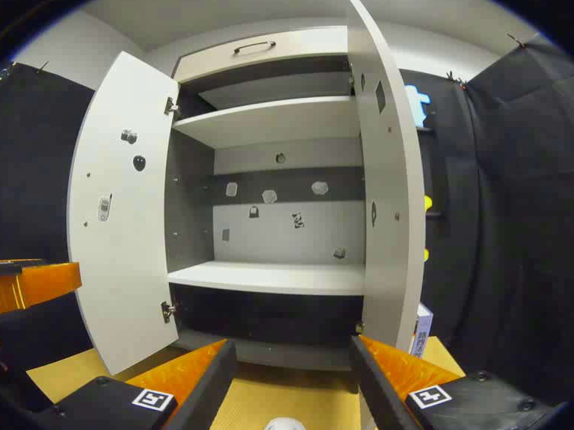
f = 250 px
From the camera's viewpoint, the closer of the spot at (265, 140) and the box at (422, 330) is the box at (422, 330).
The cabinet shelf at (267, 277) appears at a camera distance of fifty-two centimetres.
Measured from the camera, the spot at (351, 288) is forty-one centimetres away.
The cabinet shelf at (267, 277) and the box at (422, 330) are forty centimetres apart.
